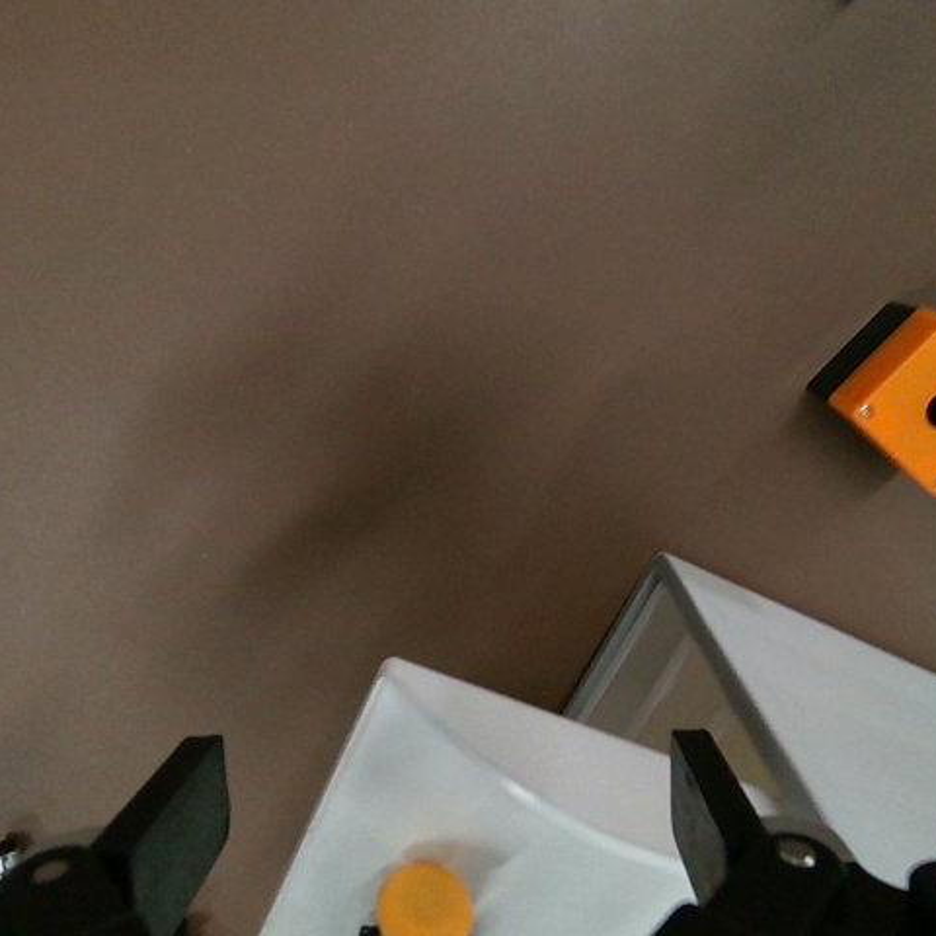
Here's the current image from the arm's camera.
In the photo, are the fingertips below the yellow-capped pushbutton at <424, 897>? No.
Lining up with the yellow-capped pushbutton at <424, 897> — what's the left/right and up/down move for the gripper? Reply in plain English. Move 17mm left and 120mm down to align with the yellow-capped pushbutton at <424, 897>.
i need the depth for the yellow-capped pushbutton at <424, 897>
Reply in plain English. Its depth is about 291mm.
